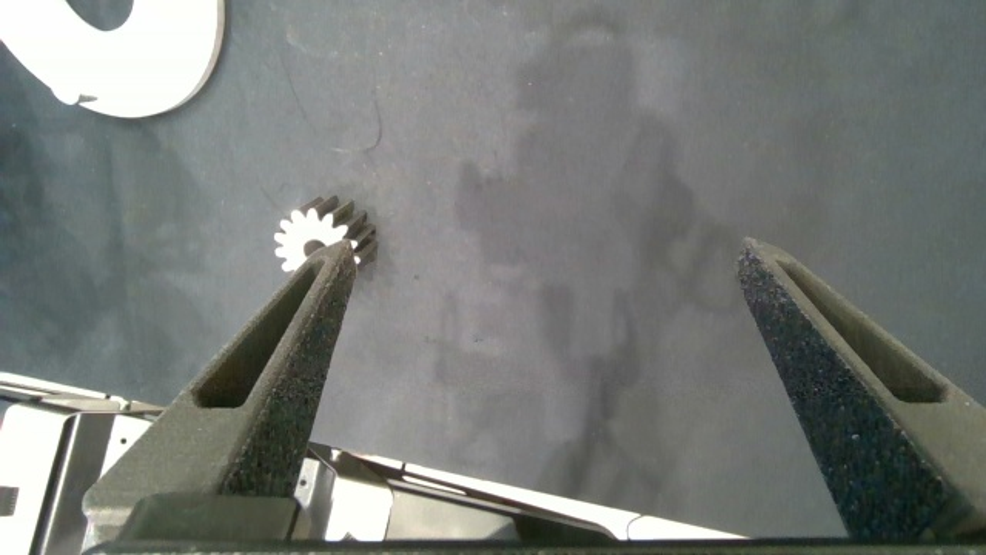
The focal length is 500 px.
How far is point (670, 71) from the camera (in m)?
0.251
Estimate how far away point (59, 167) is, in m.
0.316
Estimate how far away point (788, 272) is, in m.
0.108
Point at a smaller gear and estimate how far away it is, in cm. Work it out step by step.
Location: (327, 222)
Endpoints: (275, 236), (375, 229)
Size in the image = sqrt((375 - 275)^2 + (236 - 229)^2) = 100 px
Real size: about 5.6 cm
Distance from the camera = focal length * real size / size in the image = 500 * 5.6 / 100 = 28.0 cm
